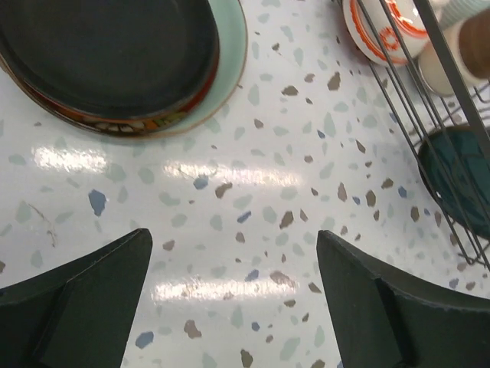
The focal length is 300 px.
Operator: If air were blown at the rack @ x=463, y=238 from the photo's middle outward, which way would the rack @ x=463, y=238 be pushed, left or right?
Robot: right
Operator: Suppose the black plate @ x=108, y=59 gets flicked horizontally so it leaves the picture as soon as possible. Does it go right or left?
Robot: left
